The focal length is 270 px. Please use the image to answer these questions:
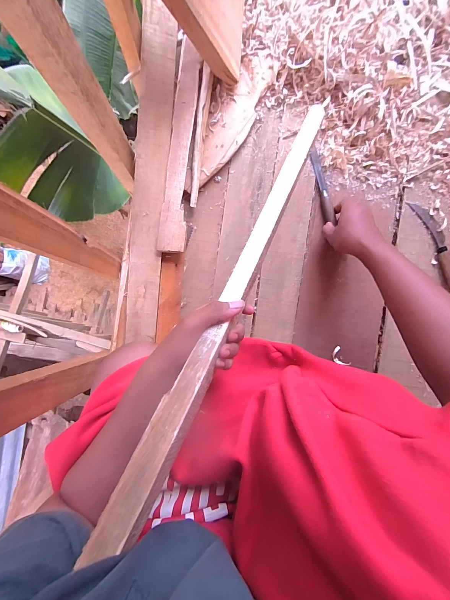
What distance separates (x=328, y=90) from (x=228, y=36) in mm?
210

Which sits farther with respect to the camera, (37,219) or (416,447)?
(37,219)

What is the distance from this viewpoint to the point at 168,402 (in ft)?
0.879

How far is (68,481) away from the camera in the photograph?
12.73 inches

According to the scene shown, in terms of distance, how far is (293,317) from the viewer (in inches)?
22.04

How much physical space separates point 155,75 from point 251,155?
221mm

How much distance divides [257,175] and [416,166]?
1.028ft

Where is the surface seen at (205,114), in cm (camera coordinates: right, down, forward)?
(-3.8, -35.2, 52.9)

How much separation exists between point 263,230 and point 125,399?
0.286m

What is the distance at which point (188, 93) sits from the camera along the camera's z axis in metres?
0.510

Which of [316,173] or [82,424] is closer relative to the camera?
[82,424]

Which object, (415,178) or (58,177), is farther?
(58,177)

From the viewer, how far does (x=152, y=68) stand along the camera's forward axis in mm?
497

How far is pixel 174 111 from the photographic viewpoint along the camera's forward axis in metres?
0.507

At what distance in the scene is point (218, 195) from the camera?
56.6 centimetres

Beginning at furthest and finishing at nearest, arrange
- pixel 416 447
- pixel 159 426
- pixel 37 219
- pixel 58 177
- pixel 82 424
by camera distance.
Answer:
pixel 58 177 → pixel 82 424 → pixel 37 219 → pixel 159 426 → pixel 416 447

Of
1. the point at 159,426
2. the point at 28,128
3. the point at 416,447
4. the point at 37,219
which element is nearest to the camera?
the point at 416,447

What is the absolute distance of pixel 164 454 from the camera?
246 mm

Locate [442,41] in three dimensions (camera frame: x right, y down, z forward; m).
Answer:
(0.415, -0.494, 0.564)

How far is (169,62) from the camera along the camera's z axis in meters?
0.508

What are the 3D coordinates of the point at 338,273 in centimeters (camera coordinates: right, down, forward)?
(23.3, -5.2, 57.1)

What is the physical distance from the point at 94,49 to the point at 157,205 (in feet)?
4.039

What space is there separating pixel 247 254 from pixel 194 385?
184 millimetres
